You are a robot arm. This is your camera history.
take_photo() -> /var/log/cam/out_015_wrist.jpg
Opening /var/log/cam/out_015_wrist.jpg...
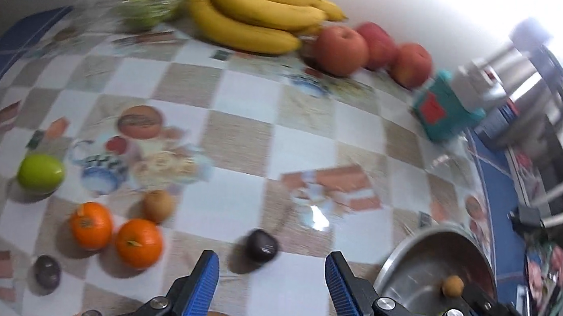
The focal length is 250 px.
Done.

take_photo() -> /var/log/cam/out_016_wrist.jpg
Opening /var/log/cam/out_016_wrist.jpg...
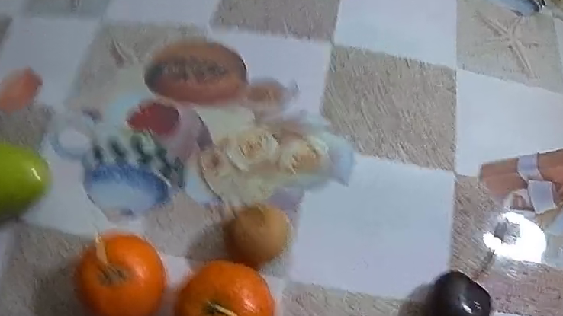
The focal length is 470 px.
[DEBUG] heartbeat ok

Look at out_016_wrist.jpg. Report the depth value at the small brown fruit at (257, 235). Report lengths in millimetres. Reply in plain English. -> Roughly 176 mm from the viewpoint.
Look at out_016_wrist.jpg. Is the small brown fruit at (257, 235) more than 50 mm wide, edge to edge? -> No
